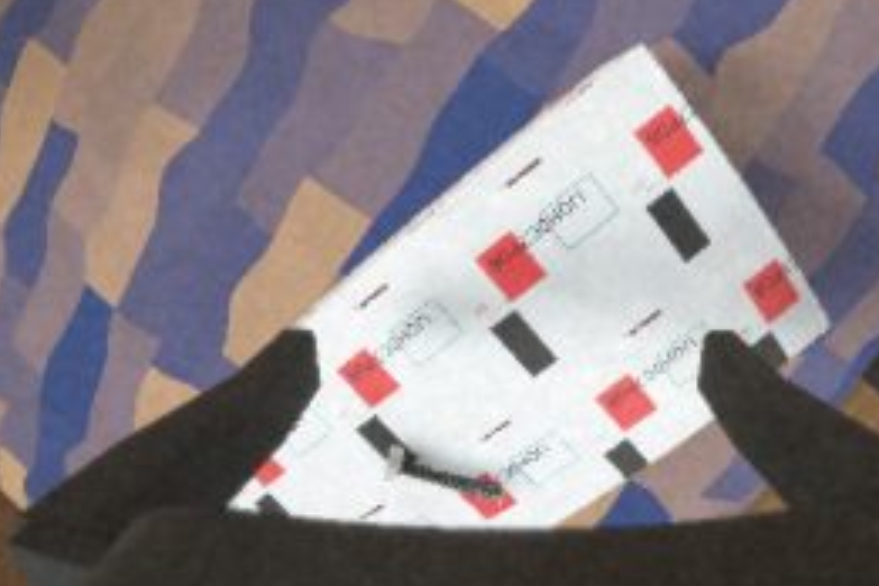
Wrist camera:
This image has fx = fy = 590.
### Is the bolt @ (x=439, y=476) right of the gripper or left of it?
Left.

### TCP to the box @ (x=540, y=321), side/vertical/depth components?
9 mm right, 1 mm up, 27 mm forward.

### how far is point (x=591, y=234) off the gripper centerline, left or right?
22 mm right.

